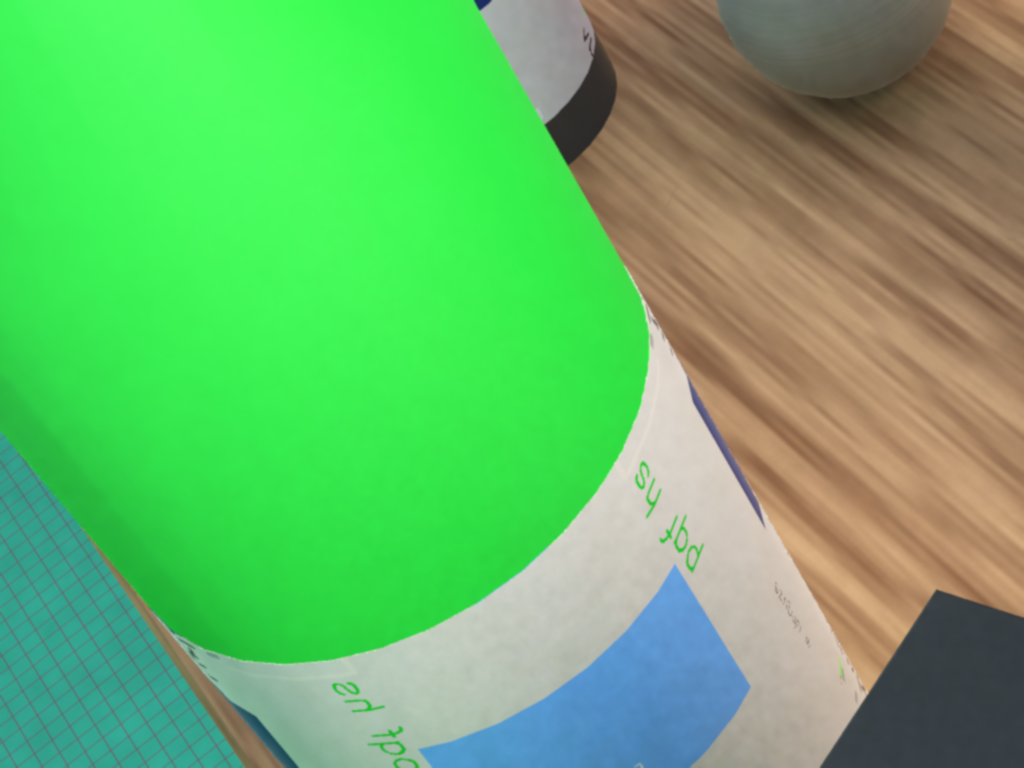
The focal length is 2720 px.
The surface at (793,530) lies at a distance from the surface at (100,537) of about 22.5 centimeters.
Between the surface at (503,276) and the surface at (793,530), the one lying at greater depth is the surface at (793,530).
The vector from the surface at (501,290) to the surface at (469,761) has a length of 7.9 centimeters.
Of the surface at (469,761) and the surface at (310,284), nearest the camera position is the surface at (310,284).
The camera sees the surface at (553,231) at a depth of 37.1 centimeters.
The depth at the surface at (100,537) is 38.2 centimeters.
The surface at (501,290) has a depth from the camera of 36.0 centimeters.
Taking depth into account, the surface at (503,276) and the surface at (310,284) are 3.2 centimeters apart.
